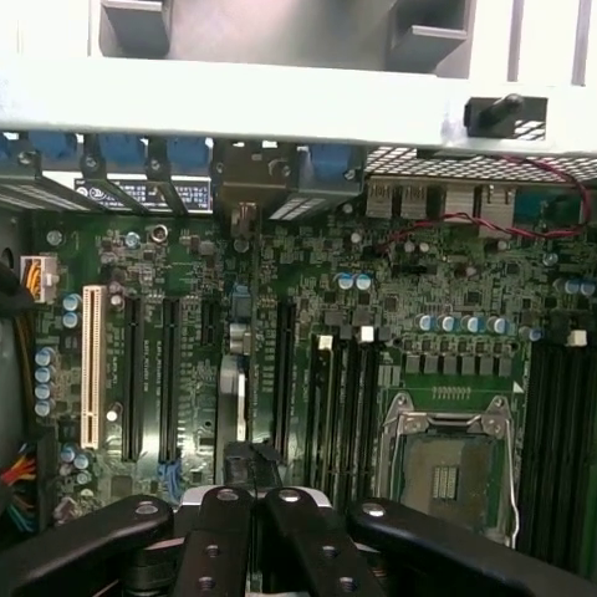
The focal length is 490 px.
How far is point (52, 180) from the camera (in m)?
0.167
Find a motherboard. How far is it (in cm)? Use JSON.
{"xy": [358, 345], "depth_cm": 26.1}
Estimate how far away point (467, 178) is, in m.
0.228
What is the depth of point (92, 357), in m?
0.254
